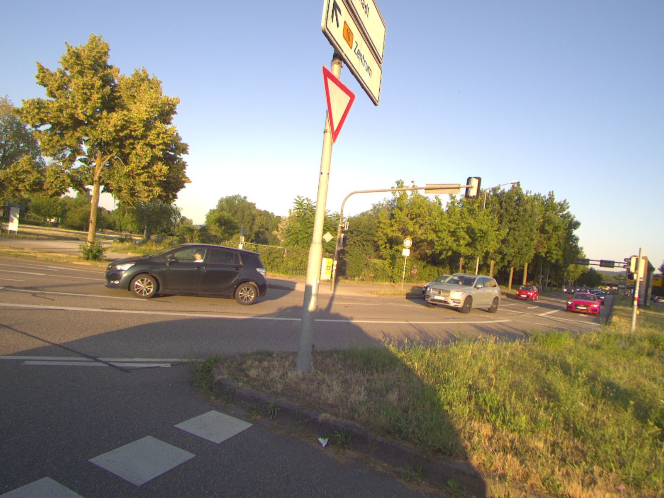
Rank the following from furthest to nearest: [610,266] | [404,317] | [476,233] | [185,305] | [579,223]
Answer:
[610,266] > [579,223] > [476,233] > [404,317] > [185,305]

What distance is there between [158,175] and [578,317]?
24390 mm

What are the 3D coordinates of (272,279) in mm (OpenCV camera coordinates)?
(-1794, 871, 12263)

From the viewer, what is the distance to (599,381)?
599 cm

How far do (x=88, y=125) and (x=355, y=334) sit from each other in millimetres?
17557

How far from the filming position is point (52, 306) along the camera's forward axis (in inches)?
315

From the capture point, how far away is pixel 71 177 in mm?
20069

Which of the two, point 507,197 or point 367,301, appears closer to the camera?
point 367,301

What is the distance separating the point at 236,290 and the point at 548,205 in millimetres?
54196

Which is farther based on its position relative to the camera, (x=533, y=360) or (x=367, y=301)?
(x=367, y=301)

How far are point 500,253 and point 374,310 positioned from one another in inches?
1186

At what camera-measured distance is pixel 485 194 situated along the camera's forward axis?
42145mm

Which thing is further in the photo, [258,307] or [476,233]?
[476,233]

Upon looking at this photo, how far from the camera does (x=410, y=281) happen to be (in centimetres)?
3811

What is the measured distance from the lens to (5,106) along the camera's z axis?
27709 millimetres

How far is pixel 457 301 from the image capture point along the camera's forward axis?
17.8 meters

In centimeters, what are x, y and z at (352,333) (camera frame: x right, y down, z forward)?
(47, 184, 927)

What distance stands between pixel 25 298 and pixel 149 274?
269cm

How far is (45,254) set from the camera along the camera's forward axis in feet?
69.1

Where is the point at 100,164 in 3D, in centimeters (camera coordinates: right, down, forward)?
(-1158, -402, 2048)

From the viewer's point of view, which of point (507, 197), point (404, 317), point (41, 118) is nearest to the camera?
point (404, 317)

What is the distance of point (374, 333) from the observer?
379 inches

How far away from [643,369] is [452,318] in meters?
8.06
